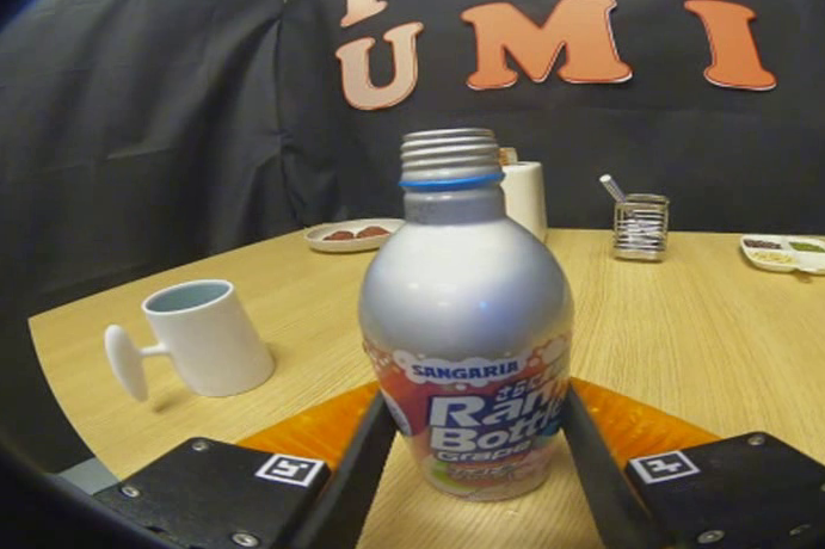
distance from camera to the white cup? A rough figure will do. About 9 inches
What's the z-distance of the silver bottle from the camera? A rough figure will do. About 4 inches
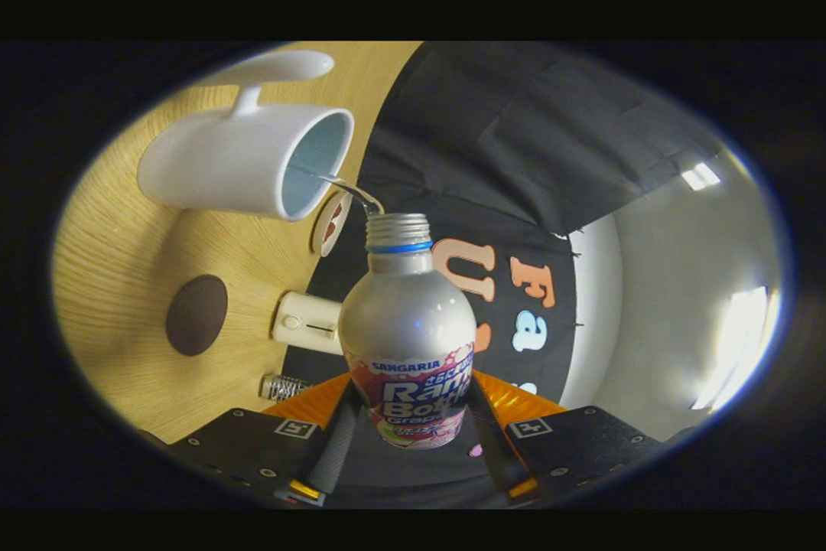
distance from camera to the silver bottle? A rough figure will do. About 4 inches
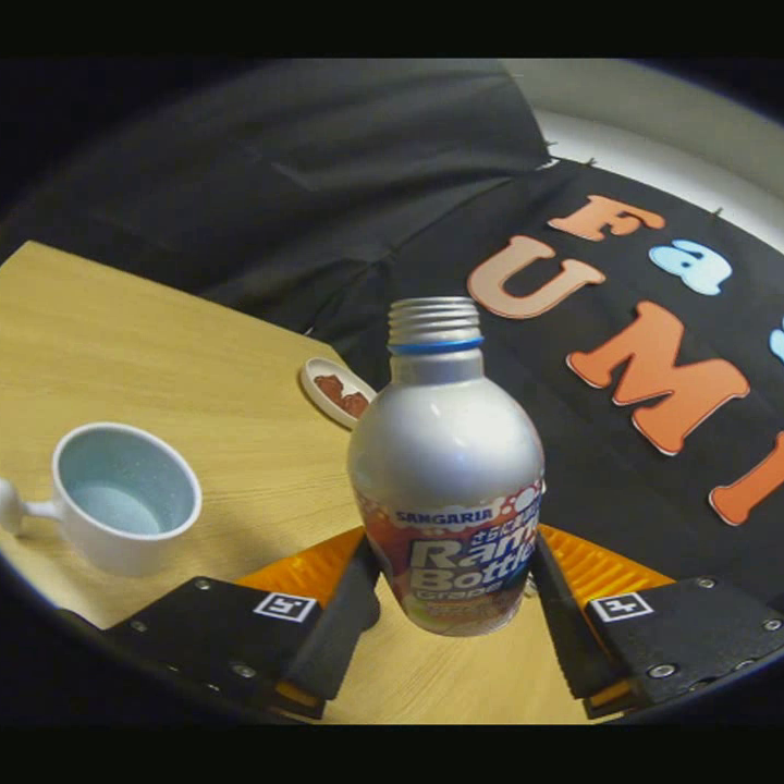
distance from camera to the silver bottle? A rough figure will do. About 4 inches
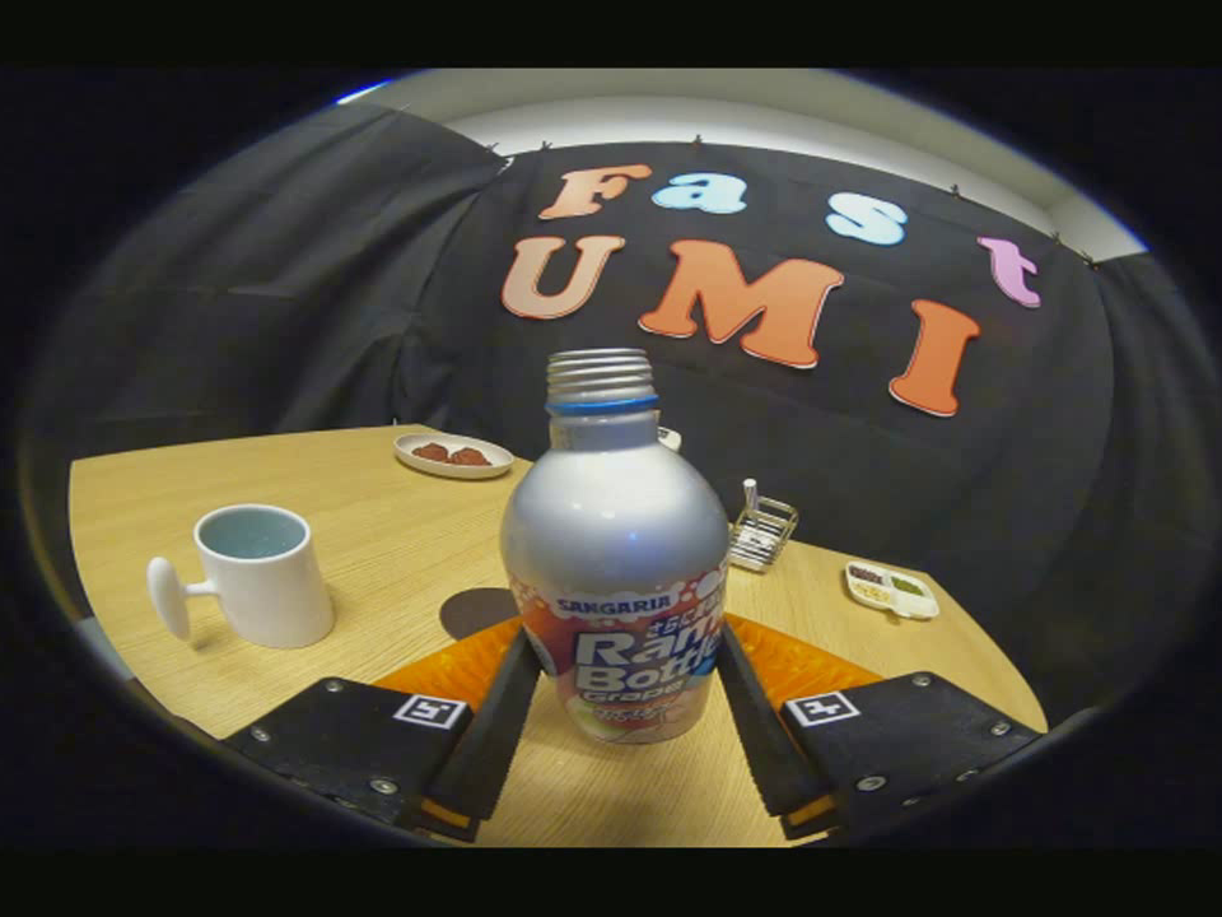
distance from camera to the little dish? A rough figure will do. About 19 inches
